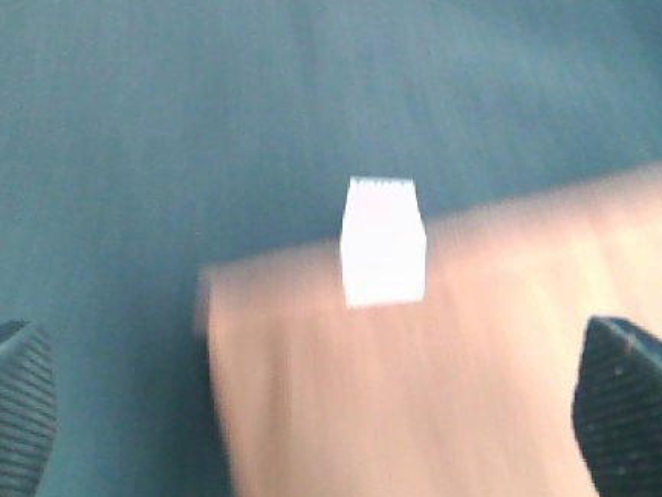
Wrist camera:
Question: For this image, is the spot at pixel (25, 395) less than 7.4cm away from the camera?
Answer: No.

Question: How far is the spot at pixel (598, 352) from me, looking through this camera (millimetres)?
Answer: Roughly 116mm from the viewpoint.

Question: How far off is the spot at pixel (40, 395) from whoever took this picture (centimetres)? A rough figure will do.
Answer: The camera is 12cm from the spot at pixel (40, 395).

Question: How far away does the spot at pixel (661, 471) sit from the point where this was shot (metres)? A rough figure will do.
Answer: Approximately 0.10m.

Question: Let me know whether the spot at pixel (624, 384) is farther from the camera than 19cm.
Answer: No.

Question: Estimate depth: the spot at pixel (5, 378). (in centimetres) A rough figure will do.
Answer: Roughly 10cm.

